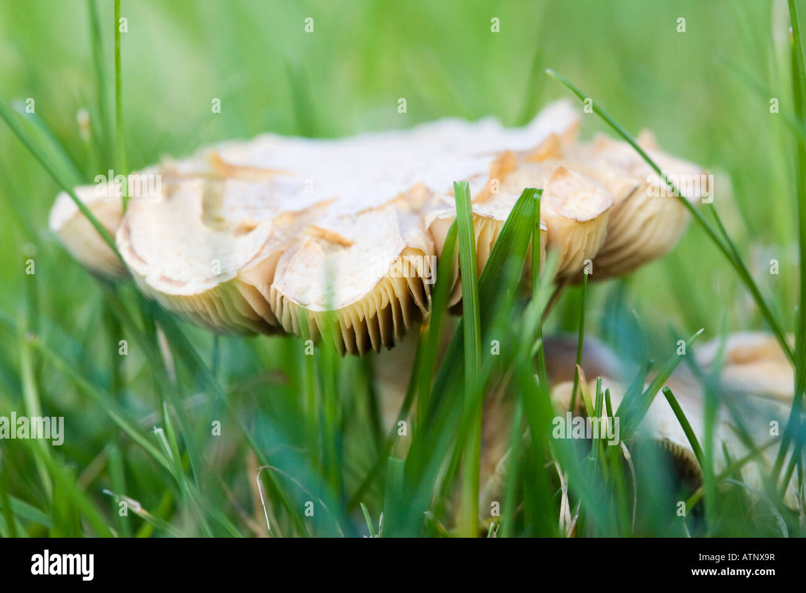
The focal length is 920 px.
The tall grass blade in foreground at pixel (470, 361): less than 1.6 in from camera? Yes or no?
No
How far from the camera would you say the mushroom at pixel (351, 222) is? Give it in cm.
10.0 cm
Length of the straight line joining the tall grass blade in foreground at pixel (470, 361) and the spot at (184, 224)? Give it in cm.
3.6 cm
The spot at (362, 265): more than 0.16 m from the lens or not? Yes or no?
No
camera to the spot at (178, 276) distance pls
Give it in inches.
3.8 in
